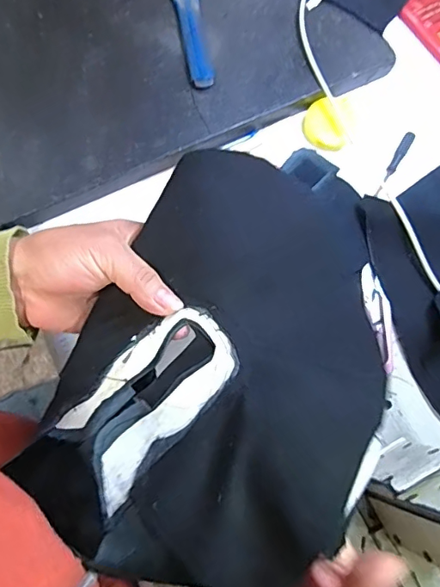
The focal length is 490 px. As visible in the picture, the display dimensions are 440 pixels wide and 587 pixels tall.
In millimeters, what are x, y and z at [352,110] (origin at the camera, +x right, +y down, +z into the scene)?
(127, -176, 463)

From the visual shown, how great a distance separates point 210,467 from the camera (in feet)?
0.824

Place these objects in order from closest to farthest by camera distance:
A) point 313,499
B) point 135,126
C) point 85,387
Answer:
point 313,499, point 85,387, point 135,126

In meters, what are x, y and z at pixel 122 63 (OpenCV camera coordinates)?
(-0.090, -0.212, 0.432)

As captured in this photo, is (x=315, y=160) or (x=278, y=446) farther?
(x=315, y=160)

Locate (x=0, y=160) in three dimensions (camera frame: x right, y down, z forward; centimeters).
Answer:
(-18.5, -11.2, 39.7)

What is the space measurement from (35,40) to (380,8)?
1.119ft

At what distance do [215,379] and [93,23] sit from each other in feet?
1.212

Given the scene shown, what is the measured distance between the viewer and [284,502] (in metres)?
0.243

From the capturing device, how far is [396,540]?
0.364 meters

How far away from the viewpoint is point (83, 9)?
1.463 ft

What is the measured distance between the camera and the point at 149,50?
0.435 m

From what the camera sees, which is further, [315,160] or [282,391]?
[315,160]

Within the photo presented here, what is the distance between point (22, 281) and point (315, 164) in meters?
0.285

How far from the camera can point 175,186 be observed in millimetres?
273

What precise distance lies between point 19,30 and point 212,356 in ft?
1.219

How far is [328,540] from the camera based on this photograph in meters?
0.245

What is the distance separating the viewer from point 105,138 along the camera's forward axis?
1.347 feet

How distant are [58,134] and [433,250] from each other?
1.114ft

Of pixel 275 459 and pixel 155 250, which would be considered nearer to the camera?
pixel 275 459

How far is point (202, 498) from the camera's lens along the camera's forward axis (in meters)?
0.247

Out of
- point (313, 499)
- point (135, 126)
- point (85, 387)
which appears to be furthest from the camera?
point (135, 126)

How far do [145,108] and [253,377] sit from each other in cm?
27.1
